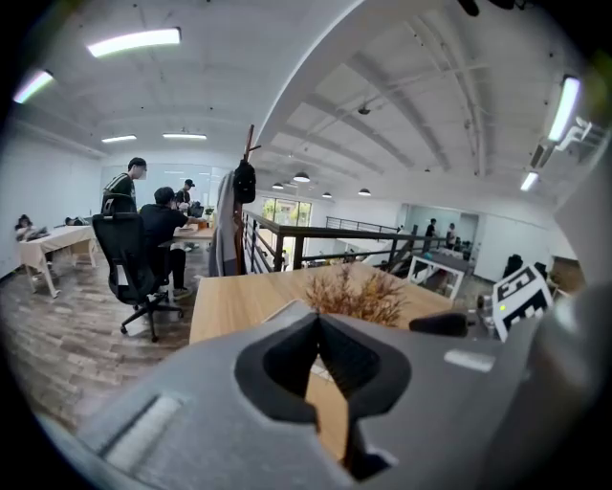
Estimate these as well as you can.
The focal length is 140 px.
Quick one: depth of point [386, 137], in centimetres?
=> around 334 cm
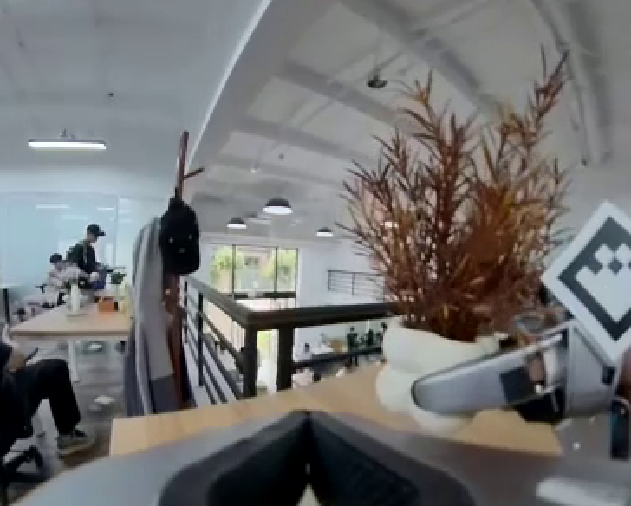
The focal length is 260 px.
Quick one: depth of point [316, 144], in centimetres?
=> around 483 cm
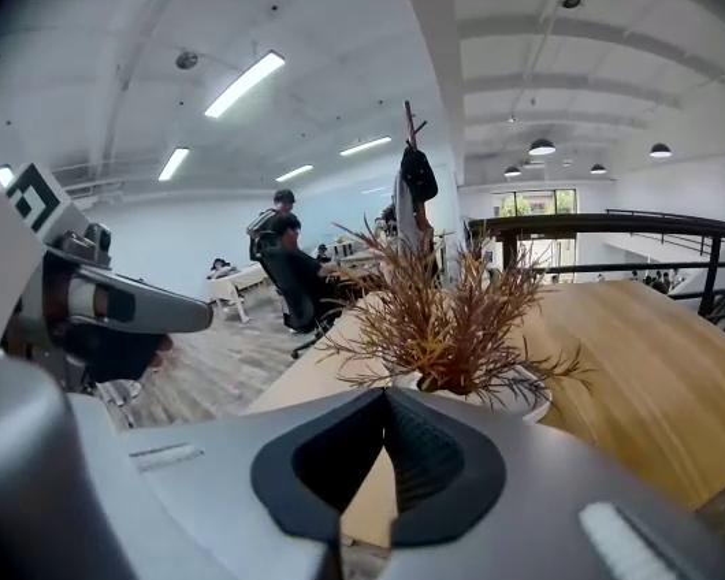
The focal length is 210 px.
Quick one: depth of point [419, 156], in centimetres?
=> around 86 cm
